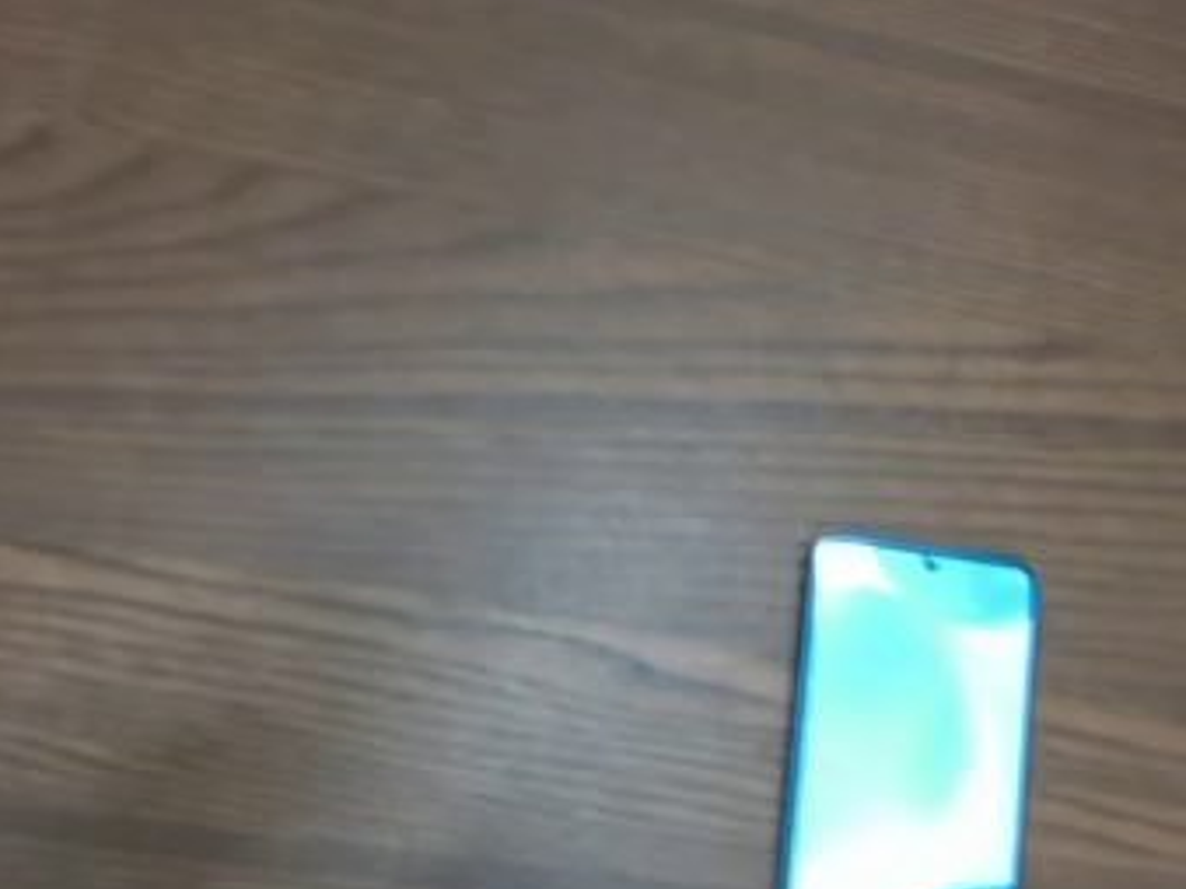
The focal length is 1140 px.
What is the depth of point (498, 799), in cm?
33.0
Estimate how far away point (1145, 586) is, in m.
0.377
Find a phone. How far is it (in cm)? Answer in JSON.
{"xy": [914, 719], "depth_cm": 34.8}
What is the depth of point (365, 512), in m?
0.331
